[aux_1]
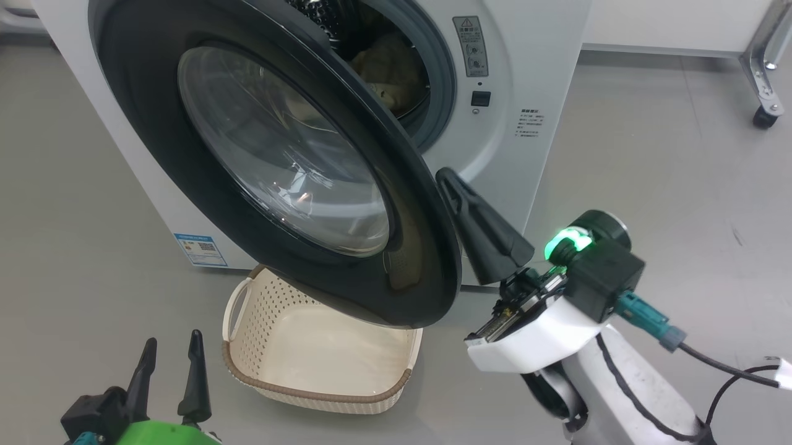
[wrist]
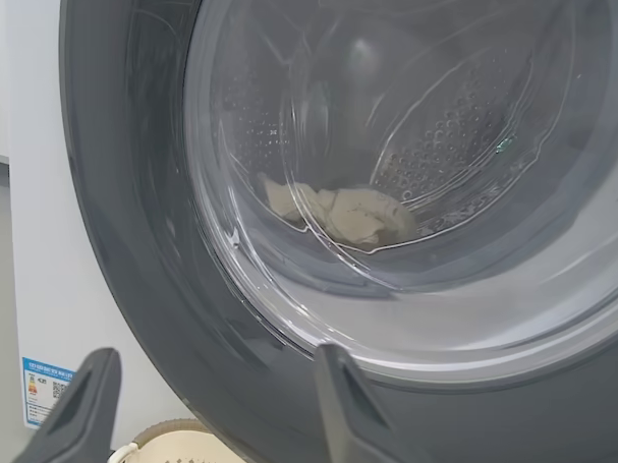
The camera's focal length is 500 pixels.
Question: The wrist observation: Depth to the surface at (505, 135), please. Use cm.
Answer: 40.2 cm

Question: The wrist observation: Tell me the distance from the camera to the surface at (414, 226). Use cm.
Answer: 42.0 cm

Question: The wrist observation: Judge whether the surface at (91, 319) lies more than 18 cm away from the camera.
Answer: yes

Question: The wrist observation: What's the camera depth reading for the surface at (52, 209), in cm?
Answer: 35.3 cm

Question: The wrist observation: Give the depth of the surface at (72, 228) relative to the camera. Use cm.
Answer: 36.2 cm

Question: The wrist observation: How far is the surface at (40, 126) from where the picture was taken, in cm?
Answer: 32.5 cm

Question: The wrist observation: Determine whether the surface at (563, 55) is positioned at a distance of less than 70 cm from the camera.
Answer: yes

